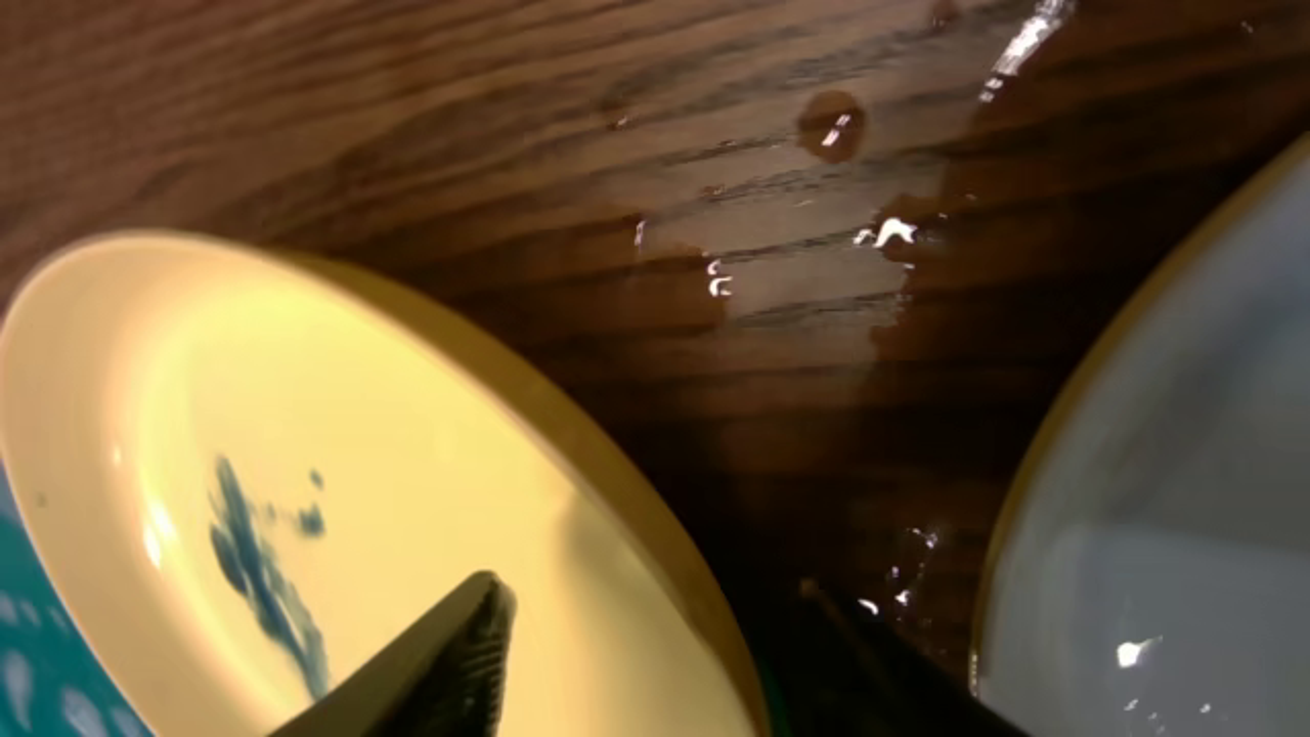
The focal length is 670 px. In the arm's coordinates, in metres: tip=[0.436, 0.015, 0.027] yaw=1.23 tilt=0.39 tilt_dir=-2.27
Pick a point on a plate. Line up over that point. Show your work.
Plate: pixel (293, 453)
Spot straight below the gripper: (714, 504)
Error right in the image: about -0.088 m
Error up in the image: about 0.002 m
Image right, in the arm's axes = (cos(yaw), sin(yaw)) = (cos(1.23), sin(1.23)) = (0.334, 0.942)
Image up, in the arm's axes = (-sin(yaw), cos(yaw)) = (-0.942, 0.334)
Move = error right * image right + error up * image up = -0.088 * (0.334, 0.942) + 0.002 * (-0.942, 0.334) = (-0.031, -0.082) m
New position = tip + move = (0.436, 0.015) + (-0.031, -0.082) = (0.405, -0.067) m
Length of the move = sqrt((-0.031)^2 + (-0.082)^2) = 0.088 m
Lined up already (within 0.02 m)? 0.088 >= 0.02, so no
